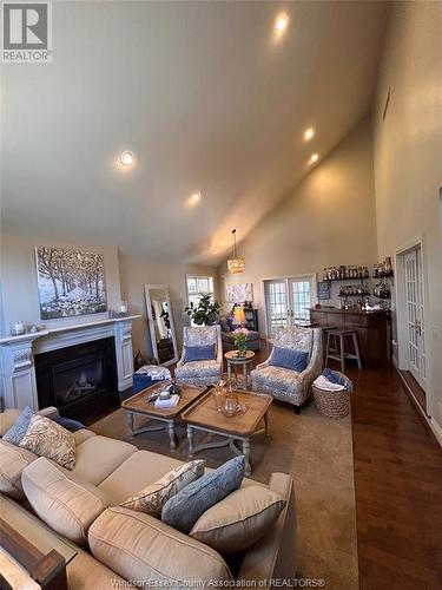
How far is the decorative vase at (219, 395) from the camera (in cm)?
262.1
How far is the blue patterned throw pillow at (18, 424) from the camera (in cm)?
182.8
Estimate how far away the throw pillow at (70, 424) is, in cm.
243.9
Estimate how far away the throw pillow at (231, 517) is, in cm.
100.0
